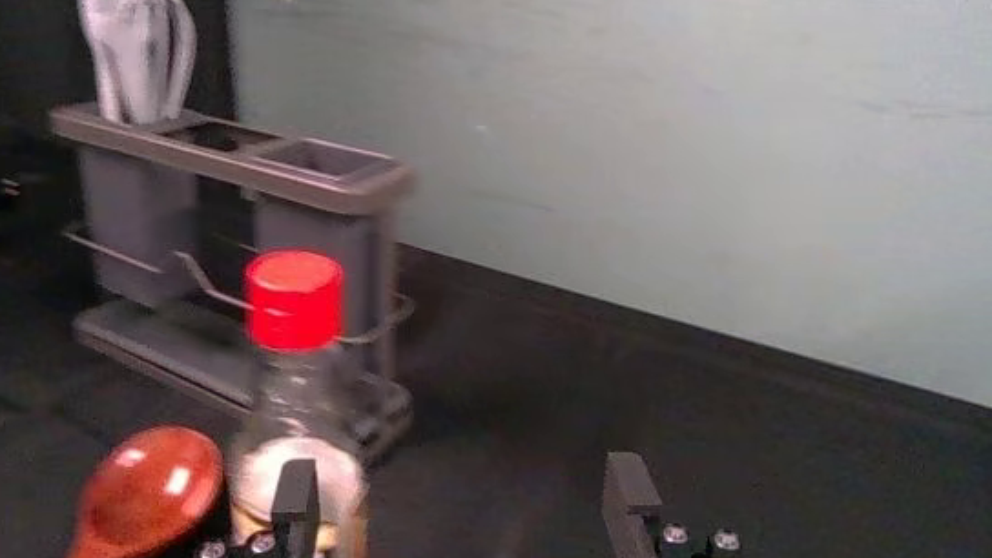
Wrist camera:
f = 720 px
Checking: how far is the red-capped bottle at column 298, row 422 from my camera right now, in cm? 23.0 cm or so.
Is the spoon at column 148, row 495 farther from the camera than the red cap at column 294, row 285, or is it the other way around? The spoon is deeper.
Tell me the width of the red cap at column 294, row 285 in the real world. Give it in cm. My estimate is 2.8 cm.
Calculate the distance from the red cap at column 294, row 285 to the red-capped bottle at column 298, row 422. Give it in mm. Close to 46 mm.
